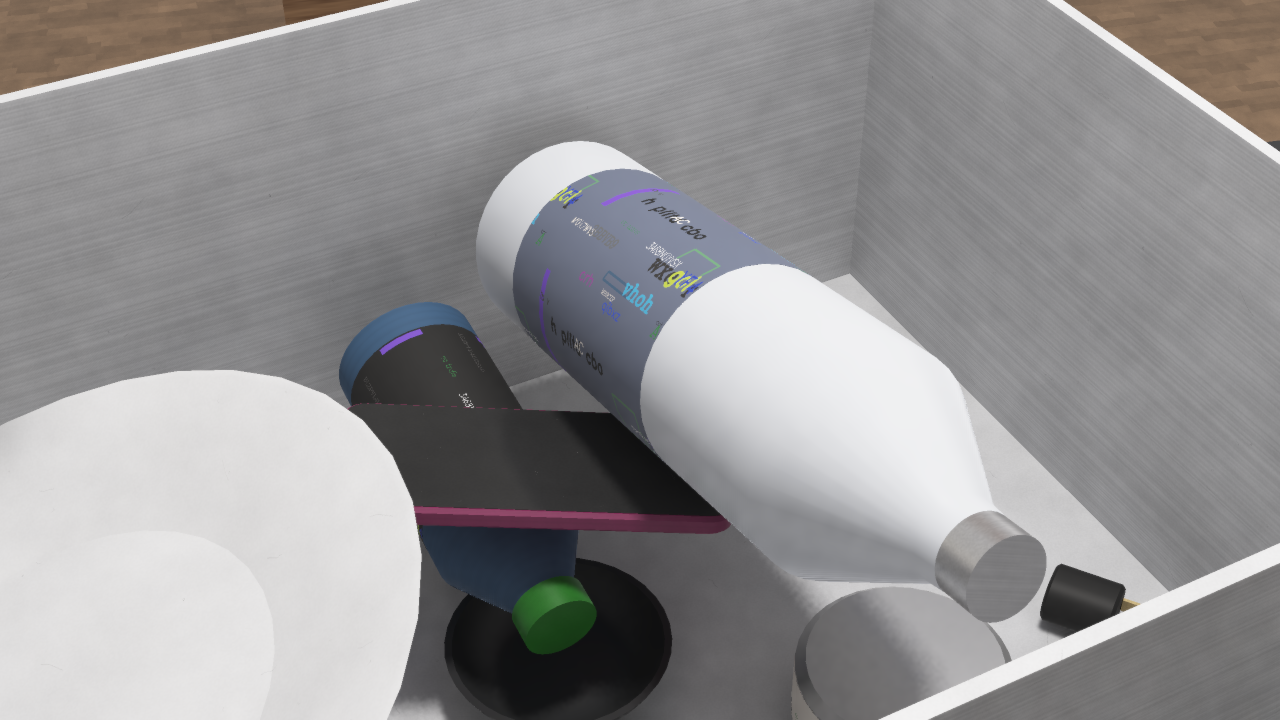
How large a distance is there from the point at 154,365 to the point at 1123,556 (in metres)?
0.427

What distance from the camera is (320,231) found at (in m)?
0.759

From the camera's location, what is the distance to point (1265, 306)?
653 mm

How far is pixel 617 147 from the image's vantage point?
809 millimetres

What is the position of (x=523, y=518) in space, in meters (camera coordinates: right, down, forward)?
(-0.043, 0.059, 0.658)

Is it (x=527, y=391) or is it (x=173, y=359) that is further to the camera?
(x=527, y=391)

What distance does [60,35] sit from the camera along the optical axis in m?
2.800

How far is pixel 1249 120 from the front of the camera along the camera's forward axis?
2603 millimetres

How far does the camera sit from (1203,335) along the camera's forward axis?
2.264 feet

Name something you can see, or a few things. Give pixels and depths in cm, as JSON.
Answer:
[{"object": "plug", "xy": [1082, 599], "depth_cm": 73.2}, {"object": "bottle", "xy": [753, 381], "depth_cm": 58.8}]

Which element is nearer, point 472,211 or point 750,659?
point 750,659

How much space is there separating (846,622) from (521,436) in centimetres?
14.8

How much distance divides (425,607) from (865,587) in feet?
0.617

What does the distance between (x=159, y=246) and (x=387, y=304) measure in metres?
0.113

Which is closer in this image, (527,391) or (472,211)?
(472,211)

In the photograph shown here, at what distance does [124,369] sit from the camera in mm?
753

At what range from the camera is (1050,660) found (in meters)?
0.453

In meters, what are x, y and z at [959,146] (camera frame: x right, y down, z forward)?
(0.144, -0.096, 0.804)
